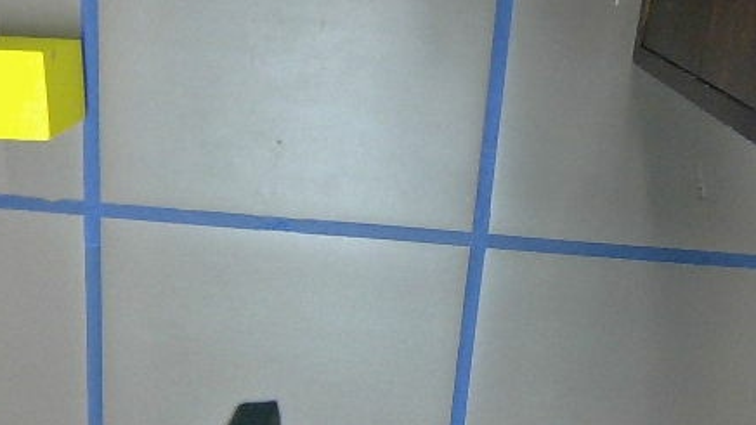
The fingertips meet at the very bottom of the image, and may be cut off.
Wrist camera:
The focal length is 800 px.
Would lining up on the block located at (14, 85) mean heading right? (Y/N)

N

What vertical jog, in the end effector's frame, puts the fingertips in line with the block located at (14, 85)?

Go 5.1 cm up.

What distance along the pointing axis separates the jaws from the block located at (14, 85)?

28.6 cm more.

